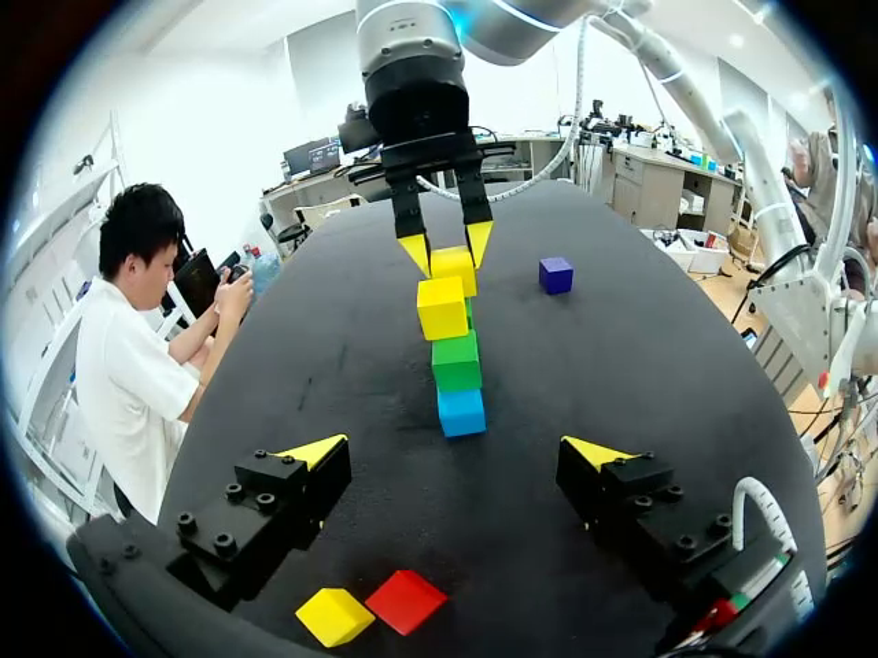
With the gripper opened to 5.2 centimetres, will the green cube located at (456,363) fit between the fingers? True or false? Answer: true
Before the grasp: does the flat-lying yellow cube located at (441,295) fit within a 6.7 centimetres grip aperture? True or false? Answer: true
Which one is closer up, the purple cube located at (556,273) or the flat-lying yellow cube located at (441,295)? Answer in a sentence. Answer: I'd say the flat-lying yellow cube.
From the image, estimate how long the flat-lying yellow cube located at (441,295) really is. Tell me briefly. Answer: Roughly 4.0 centimetres at its longest.
